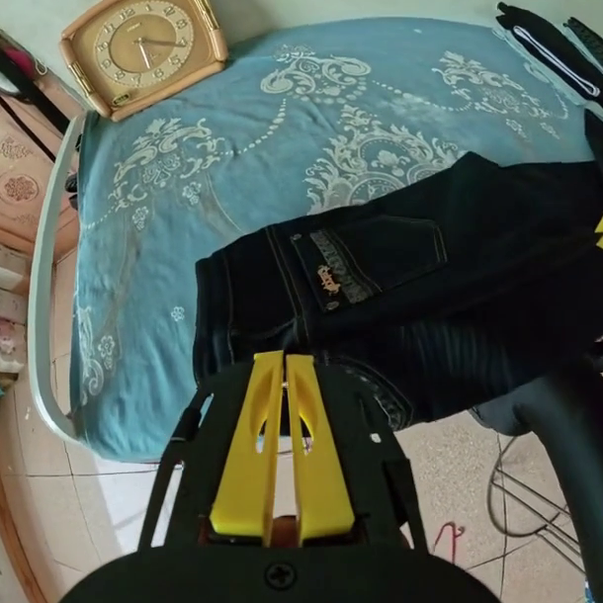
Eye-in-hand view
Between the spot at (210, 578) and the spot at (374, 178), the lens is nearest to the spot at (210, 578).
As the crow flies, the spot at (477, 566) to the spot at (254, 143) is 1741 millimeters.
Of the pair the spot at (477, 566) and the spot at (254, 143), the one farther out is the spot at (477, 566).
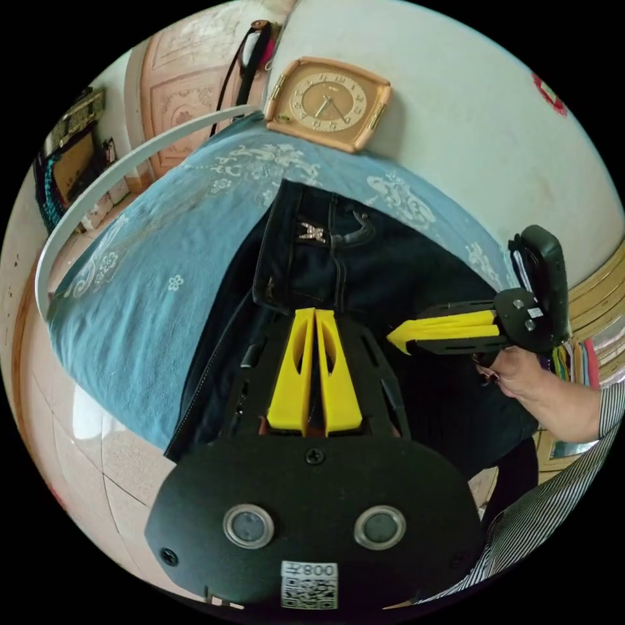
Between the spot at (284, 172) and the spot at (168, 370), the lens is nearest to the spot at (168, 370).
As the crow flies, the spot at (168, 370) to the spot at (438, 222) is 871 millimeters.
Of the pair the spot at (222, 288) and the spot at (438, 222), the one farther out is the spot at (438, 222).
